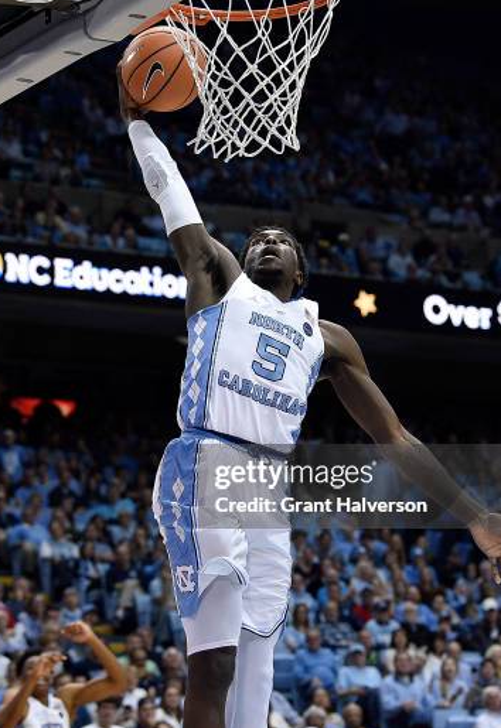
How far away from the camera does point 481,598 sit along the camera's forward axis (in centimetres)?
1447

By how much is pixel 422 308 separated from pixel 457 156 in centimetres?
490

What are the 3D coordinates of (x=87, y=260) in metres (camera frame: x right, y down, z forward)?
(-1.62, -1.03, 15.50)

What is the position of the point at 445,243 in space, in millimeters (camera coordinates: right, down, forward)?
(2360, -1459, 18911)

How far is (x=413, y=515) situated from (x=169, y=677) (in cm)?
606

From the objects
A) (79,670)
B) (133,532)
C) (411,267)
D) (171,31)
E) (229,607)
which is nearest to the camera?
(229,607)

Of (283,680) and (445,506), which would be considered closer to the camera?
(445,506)

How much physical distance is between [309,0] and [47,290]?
9.39m

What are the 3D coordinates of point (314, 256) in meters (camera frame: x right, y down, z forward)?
(0.73, -1.21, 17.59)

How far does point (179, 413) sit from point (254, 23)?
76.5 inches

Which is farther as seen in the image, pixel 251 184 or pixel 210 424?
pixel 251 184

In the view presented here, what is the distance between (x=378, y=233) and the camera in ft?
61.2

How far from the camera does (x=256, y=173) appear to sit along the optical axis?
1900 centimetres

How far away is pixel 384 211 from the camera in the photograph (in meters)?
19.6

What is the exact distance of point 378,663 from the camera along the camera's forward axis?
12.2m

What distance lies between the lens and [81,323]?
16.6 m

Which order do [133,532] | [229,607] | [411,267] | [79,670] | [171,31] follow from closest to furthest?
[229,607]
[171,31]
[79,670]
[133,532]
[411,267]

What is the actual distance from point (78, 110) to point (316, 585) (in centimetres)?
760

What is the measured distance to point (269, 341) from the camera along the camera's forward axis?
4.39 metres

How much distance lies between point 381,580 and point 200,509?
1001 cm

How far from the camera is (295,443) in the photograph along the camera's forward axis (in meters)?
4.48

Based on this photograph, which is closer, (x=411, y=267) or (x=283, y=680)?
(x=283, y=680)

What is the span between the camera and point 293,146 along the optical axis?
531cm
